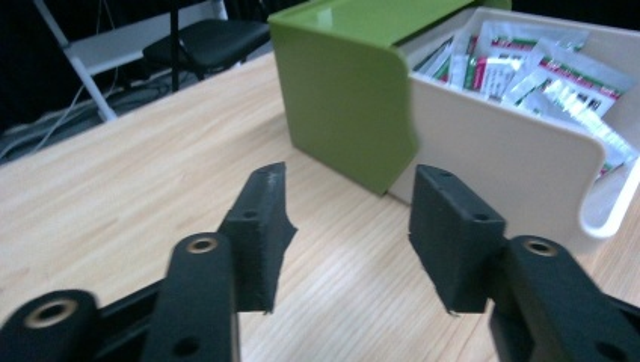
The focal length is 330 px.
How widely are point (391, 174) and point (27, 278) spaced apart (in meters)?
0.297

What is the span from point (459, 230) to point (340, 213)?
19.9 cm

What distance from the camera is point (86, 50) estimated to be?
58.80 inches

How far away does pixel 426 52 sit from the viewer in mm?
237

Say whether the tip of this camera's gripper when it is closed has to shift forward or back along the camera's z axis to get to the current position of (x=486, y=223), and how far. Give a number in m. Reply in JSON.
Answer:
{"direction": "back", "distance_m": 0.041}

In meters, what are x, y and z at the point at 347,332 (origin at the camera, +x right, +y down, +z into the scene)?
(0.017, 0.094, 0.202)

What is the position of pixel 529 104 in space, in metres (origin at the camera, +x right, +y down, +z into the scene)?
(0.148, -0.054, 0.231)

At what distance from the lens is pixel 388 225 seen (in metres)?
0.260

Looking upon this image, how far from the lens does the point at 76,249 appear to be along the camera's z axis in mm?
273

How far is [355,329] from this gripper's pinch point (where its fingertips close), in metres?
0.124

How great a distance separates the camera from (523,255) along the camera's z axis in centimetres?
6.6

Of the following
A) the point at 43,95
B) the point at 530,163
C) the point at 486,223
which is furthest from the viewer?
the point at 43,95

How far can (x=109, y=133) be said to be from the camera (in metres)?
0.409

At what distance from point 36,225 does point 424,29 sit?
1.225 ft

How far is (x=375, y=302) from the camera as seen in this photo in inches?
8.45

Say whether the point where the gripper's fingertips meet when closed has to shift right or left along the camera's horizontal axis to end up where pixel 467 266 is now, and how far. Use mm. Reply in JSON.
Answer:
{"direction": "right", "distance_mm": 25}

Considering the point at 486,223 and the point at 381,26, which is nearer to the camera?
the point at 486,223

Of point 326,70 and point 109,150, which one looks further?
point 109,150

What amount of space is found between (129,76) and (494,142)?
6.932 ft

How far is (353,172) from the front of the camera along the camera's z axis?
28.9 centimetres

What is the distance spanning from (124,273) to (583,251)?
30.5 centimetres

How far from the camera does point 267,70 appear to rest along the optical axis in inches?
19.72

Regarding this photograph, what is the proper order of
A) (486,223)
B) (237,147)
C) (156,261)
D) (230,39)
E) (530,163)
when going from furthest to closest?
(230,39)
(237,147)
(156,261)
(530,163)
(486,223)

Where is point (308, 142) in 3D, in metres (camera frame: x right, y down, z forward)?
(-0.011, -0.038, 0.318)

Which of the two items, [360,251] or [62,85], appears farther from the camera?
[62,85]

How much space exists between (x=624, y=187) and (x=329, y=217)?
0.191m

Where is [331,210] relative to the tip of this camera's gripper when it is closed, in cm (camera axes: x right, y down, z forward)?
(0.0, 1.7, 16.4)
